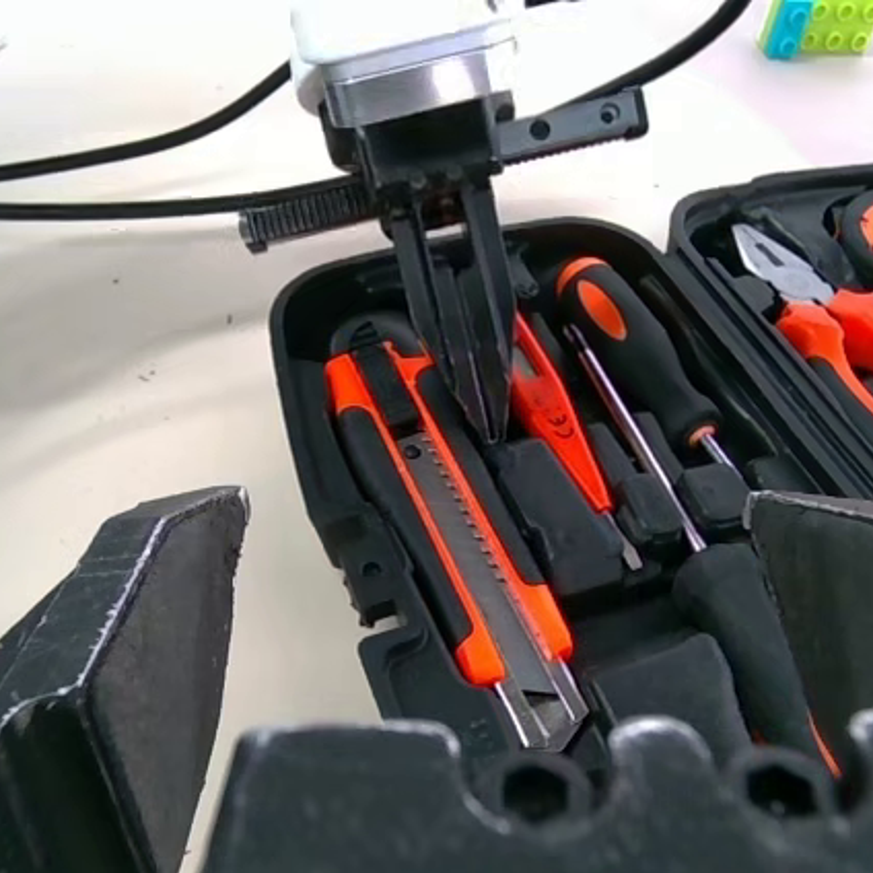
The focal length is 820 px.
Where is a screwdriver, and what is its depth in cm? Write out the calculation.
Pixel: (600, 299)
Edges: (624, 390), (674, 350)
Size in the image = √((674 - 624)² + (390 - 350)²) = 64 px
Physical size ≈ 2.1 cm
Depth = focal length · physical size / size in the image = 820 · 2.1 / 64 = 26.9 cm
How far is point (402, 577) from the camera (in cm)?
20.7
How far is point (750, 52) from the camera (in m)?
0.46
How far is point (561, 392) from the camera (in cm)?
25.6
